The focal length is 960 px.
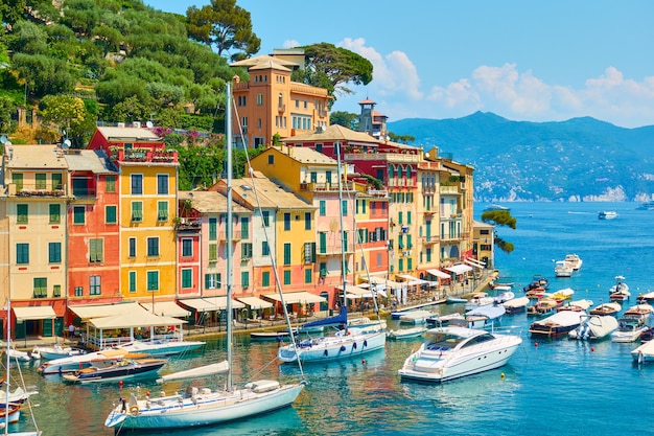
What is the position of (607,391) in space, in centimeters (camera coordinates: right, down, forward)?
(1728, 1068, 5891)

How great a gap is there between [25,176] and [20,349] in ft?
39.9

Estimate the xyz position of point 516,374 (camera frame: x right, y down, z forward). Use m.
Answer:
(12.57, 10.39, 63.38)

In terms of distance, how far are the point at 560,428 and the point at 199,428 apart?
19165 millimetres

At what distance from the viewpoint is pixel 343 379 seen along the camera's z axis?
60812mm

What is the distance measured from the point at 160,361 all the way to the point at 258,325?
16.2 meters

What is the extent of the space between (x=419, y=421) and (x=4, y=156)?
36255mm

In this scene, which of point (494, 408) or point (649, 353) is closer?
point (494, 408)

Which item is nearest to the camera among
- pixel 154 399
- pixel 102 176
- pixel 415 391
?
pixel 154 399

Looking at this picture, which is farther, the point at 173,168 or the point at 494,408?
the point at 173,168

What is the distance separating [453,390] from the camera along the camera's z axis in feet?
192

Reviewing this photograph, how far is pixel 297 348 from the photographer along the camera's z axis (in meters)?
63.9

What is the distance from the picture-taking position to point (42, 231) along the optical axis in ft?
219

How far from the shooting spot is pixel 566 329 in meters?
77.2

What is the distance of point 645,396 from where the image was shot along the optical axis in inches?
2271

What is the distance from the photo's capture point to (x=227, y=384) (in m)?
50.4

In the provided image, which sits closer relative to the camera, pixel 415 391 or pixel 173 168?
pixel 415 391

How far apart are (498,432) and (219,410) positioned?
14.6m

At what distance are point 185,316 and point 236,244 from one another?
26.5ft

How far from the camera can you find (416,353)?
2430 inches

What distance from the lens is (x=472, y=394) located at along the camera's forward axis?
57.9 meters

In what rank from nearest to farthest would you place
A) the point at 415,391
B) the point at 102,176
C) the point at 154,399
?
the point at 154,399, the point at 415,391, the point at 102,176

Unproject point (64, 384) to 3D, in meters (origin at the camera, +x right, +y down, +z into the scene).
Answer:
(-15.49, 9.79, 56.38)
